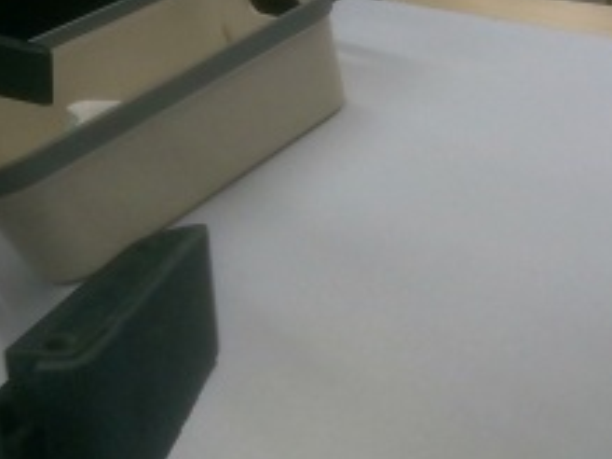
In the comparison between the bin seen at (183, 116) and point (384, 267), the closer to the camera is point (384, 267).
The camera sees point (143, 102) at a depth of 36 centimeters.
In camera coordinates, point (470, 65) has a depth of 46 centimeters.
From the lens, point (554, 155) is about 35 centimeters away.
